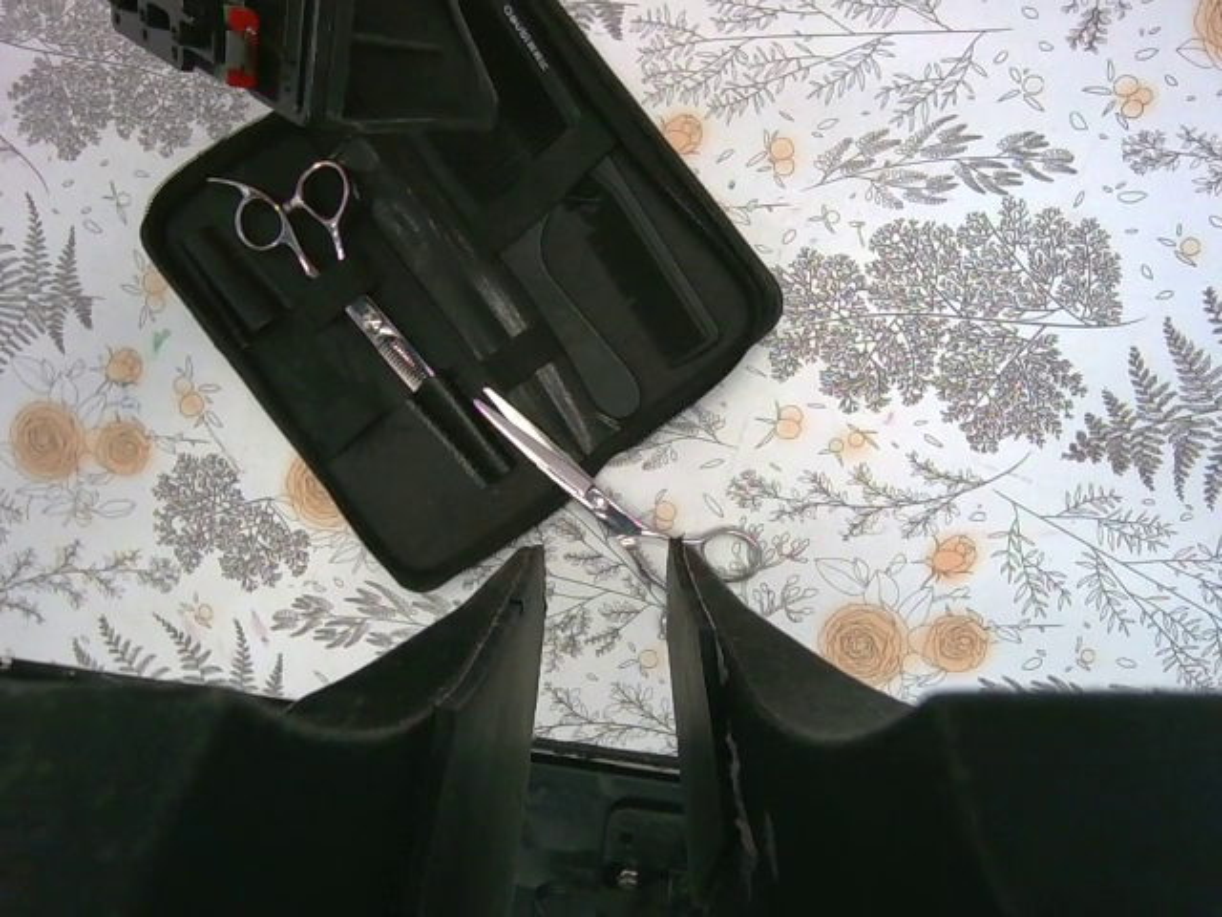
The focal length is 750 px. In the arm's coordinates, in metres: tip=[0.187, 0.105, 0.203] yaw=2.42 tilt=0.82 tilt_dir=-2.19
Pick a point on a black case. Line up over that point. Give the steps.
Black case: pixel (569, 180)
Going straight down, the gripper lands at: (658, 484)
Offset right in the picture ≈ -0.036 m
Offset up in the picture ≈ 0.131 m
Picture right, in the arm's axes = (cos(yaw), sin(yaw)) = (cos(2.42), sin(2.42)) = (-0.751, 0.661)
Picture up, in the arm's axes = (-sin(yaw), cos(yaw)) = (-0.661, -0.751)
Move = offset right · picture right + offset up · picture up = -0.036 · (-0.751, 0.661) + 0.131 · (-0.661, -0.751) = (-0.060, -0.122) m
Target = tip + move = (0.187, 0.105) + (-0.060, -0.122) = (0.127, -0.017) m
Length of the move = √((-0.060)² + (-0.122)²) = 0.136 m
Lined up already (within 0.02 m)? 0.136 ≥ 0.02, so no
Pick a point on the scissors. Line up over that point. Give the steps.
Scissors: pixel (363, 310)
Going straight down, the gripper lands at: (658, 484)
Offset right in the picture ≈ -0.130 m
Offset up in the picture ≈ 0.078 m
Picture right, in the arm's axes = (cos(yaw), sin(yaw)) = (cos(2.42), sin(2.42)) = (-0.751, 0.661)
Picture up, in the arm's axes = (-sin(yaw), cos(yaw)) = (-0.661, -0.751)
Move = offset right · picture right + offset up · picture up = -0.130 · (-0.751, 0.661) + 0.078 · (-0.661, -0.751) = (0.046, -0.145) m
Target = tip + move = (0.187, 0.105) + (0.046, -0.145) = (0.233, -0.040) m
Length of the move = √(0.046² + (-0.145)²) = 0.152 m
Lined up already (within 0.02 m)? 0.152 ≥ 0.02, so no
